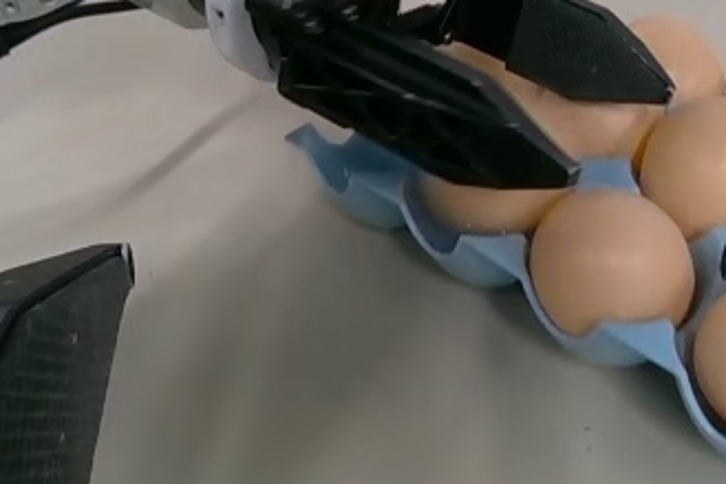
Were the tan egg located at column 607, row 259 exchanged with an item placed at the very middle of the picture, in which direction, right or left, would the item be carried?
Right.
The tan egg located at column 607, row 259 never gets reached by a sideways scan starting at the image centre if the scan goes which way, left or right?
Left.
